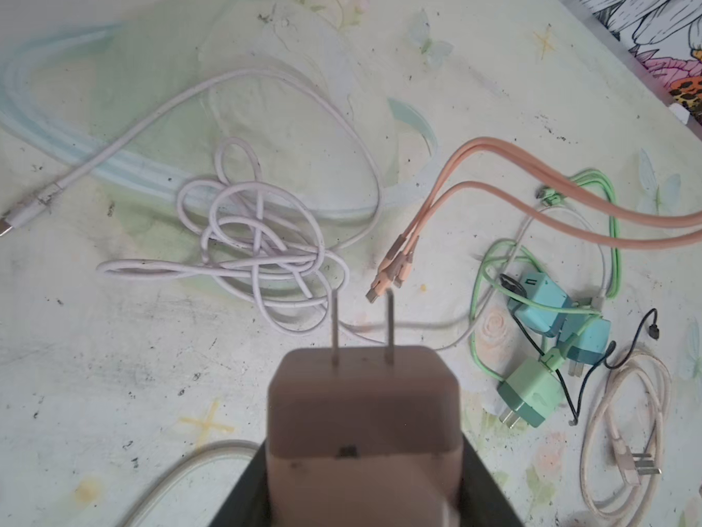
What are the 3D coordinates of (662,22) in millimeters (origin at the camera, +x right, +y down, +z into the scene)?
(359, -259, 379)

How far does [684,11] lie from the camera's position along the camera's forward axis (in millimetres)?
360

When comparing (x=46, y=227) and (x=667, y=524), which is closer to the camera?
(x=46, y=227)

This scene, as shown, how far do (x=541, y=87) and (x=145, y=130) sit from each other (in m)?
0.349

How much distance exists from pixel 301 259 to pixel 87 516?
17.5cm

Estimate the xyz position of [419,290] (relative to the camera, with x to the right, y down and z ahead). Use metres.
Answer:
(0.056, 0.021, 0.285)

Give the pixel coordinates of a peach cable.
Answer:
(399,248)

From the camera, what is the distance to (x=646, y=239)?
0.418 meters

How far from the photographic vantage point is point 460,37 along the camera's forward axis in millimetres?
296

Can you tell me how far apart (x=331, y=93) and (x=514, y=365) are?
0.923ft

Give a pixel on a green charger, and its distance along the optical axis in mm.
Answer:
[528, 391], 297 mm

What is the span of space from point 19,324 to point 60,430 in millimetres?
57

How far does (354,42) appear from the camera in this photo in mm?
256

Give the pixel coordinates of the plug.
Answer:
(365,428)

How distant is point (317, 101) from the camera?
245 mm

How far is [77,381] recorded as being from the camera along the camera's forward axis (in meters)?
0.198

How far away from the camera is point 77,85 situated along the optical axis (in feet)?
0.634

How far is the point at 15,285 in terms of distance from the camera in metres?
0.186

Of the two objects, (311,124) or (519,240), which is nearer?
(311,124)

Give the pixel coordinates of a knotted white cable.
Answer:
(225, 266)

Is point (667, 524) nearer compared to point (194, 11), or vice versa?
point (194, 11)
